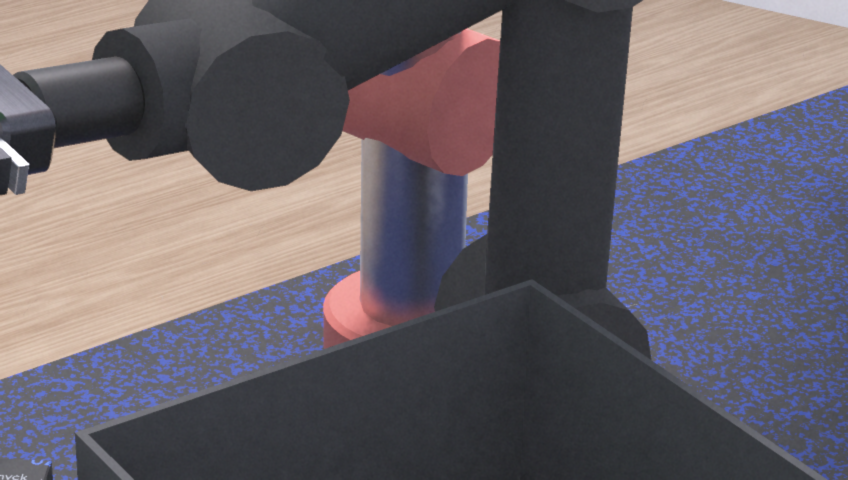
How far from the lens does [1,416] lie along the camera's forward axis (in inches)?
55.73

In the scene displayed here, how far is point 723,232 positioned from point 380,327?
0.33 m

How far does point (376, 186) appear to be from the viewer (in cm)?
141.7

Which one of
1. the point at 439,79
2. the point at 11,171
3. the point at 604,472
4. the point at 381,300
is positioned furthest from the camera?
the point at 381,300

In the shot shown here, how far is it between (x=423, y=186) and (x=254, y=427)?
0.37 m

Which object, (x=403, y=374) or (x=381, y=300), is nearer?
(x=403, y=374)

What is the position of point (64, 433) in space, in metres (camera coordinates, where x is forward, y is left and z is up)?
(1.400, 0.226, -0.121)

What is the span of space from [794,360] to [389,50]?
18.88 inches

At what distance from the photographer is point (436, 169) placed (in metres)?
1.38

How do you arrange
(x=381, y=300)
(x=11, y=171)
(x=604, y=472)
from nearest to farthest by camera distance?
(x=11, y=171) < (x=604, y=472) < (x=381, y=300)

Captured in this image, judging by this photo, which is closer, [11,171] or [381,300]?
[11,171]

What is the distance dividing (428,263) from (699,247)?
0.930 feet

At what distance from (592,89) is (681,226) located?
1.714 ft

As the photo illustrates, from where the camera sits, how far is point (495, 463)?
1.17 meters

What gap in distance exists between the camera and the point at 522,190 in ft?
3.90

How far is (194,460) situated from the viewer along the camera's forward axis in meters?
1.05

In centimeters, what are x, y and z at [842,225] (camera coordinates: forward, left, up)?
(167.1, -31.4, 1.1)

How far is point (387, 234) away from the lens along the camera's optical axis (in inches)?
56.19

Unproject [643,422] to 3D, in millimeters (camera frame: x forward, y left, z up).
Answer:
(1083, -107, -89)

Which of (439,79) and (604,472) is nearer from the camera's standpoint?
(604,472)

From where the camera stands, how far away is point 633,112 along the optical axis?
11.221 ft

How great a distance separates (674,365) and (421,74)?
0.28m

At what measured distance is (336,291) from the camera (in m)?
1.50
